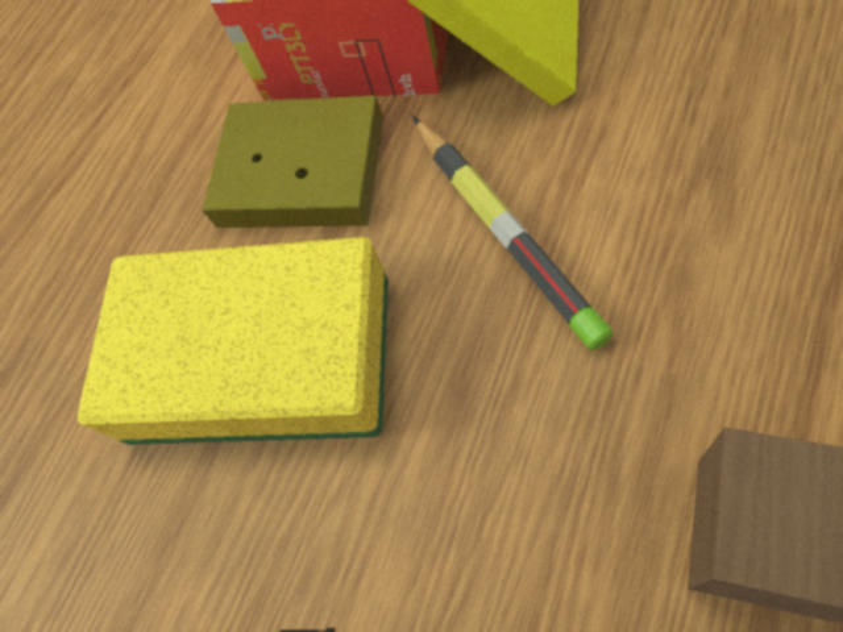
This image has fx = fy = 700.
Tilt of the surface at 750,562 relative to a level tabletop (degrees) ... 0
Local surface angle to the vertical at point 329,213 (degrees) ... 1
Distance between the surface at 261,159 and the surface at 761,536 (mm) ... 204
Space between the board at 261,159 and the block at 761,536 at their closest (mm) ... 136
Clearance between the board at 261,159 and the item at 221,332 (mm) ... 21
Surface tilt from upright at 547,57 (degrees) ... 41
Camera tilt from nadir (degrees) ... 27
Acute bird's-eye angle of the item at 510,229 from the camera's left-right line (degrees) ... 58
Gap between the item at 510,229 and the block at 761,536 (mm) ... 44
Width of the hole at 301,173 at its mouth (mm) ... 5
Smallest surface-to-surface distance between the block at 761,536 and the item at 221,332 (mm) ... 95
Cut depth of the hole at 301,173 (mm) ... 5
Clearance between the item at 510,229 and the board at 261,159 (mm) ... 13
